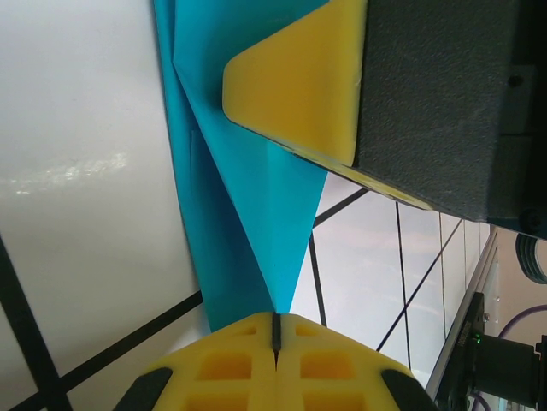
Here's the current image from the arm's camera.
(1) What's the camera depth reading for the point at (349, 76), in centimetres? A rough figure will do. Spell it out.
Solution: seven centimetres
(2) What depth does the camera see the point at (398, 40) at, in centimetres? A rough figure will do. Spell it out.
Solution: seven centimetres
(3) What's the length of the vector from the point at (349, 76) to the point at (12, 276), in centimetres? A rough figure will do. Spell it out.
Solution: eight centimetres
